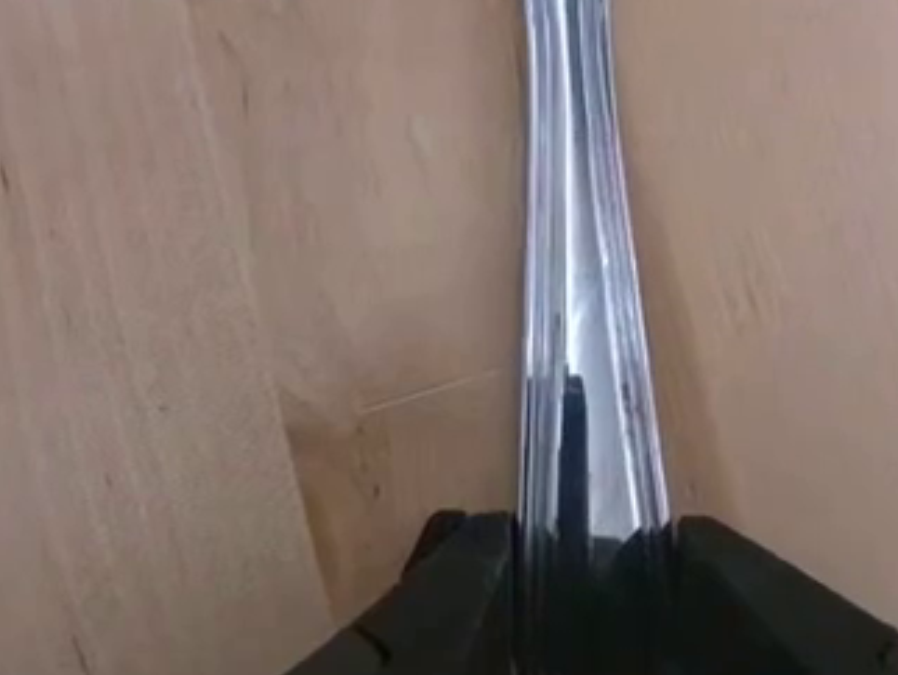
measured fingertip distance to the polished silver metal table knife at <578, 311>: 2.9 centimeters
